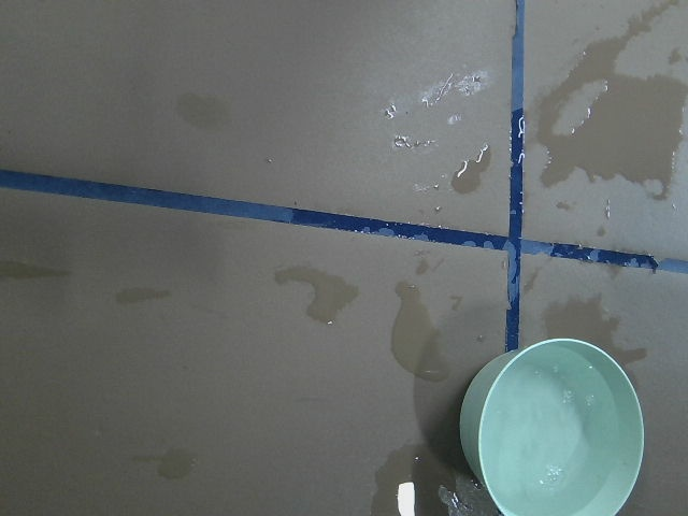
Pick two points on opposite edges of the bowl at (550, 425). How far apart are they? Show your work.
Physical size ≈ 11.9 cm
Edge pixels: (460, 427), (642, 427)
Apparent size = 642 − 460 = 182 px
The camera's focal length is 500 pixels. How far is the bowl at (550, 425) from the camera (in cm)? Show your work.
Depth = focal length × physical size / apparent size = 500 × 11.9 / 182 = 32.7 cm
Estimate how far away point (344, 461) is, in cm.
31.0
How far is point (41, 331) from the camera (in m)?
0.27
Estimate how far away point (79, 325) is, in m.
0.28
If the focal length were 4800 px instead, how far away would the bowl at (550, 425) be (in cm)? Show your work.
Depth = focal length × physical size / apparent size = 4800 × 11.9 / 182 = 313.8 cm
